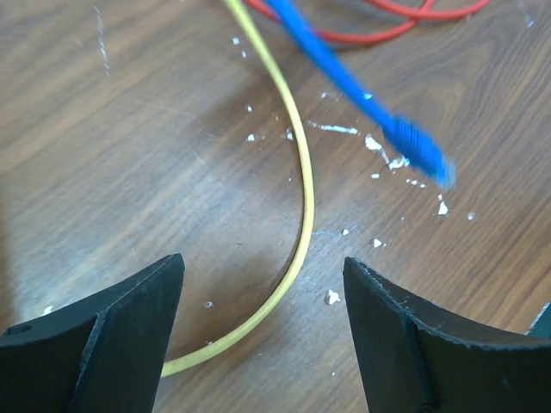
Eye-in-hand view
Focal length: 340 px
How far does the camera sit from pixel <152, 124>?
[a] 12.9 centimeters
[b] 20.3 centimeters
b
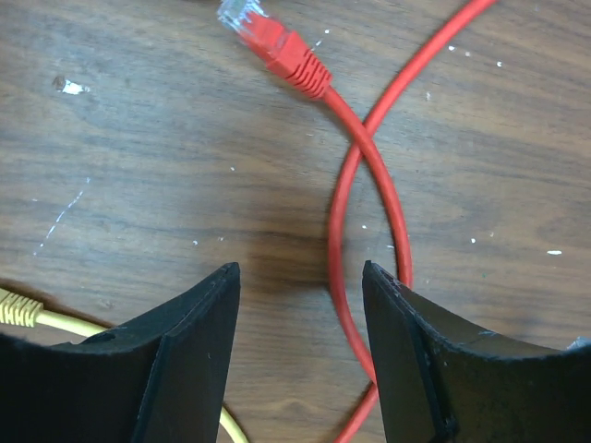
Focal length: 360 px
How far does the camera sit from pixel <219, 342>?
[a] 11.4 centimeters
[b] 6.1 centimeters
a
